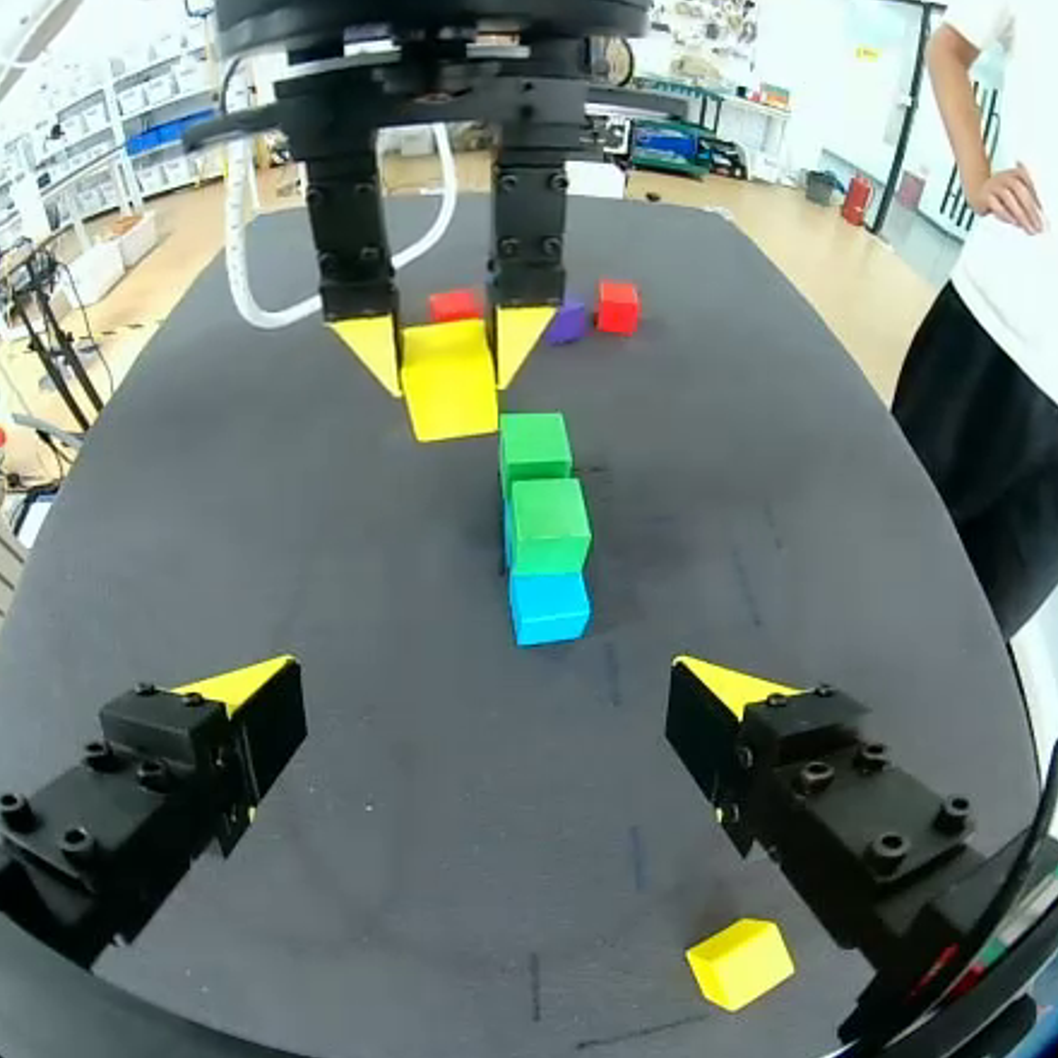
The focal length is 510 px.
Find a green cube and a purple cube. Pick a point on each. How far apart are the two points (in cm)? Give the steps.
Green cube: pixel (549, 542), depth ≈ 20.1 cm
Purple cube: pixel (571, 323), depth ≈ 36.7 cm
Gap in the image plane ≈ 14.9 cm
Depth gap = 36.7 - 20.1 = 16.6 cm
Total distance = √(gap in the image plane² + depth gap²) = √(14.9² + 16.6²) = 22.3 cm
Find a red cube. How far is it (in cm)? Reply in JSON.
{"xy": [619, 299], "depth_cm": 37.2}
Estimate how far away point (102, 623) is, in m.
0.219
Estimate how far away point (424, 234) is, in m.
0.501
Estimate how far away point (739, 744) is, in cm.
7.0
